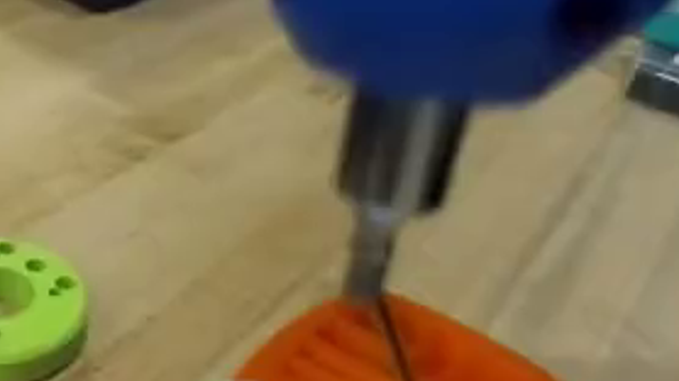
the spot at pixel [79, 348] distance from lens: 387 millimetres
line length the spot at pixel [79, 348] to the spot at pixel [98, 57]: 322 millimetres
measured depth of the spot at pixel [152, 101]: 615 millimetres
